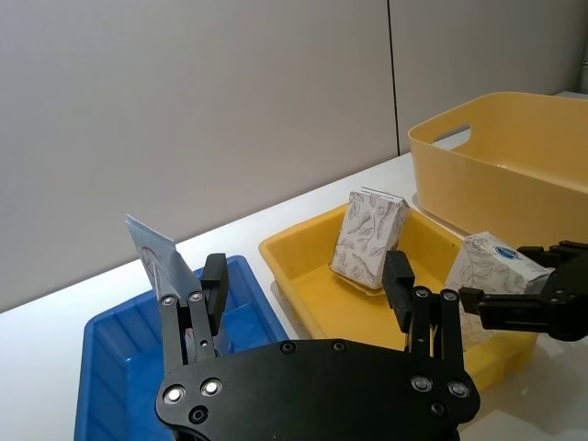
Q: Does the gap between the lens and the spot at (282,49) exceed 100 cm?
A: No.
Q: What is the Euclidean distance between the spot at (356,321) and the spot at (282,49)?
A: About 39.8 cm.
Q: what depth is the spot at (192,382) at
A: About 11.1 cm.
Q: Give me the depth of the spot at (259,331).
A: About 39.5 cm.
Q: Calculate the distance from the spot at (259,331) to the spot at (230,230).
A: About 24.5 cm.
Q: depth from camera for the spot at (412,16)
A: About 60.2 cm.
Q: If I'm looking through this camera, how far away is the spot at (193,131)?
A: About 52.5 cm.
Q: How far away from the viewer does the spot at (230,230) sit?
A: About 60.5 cm.
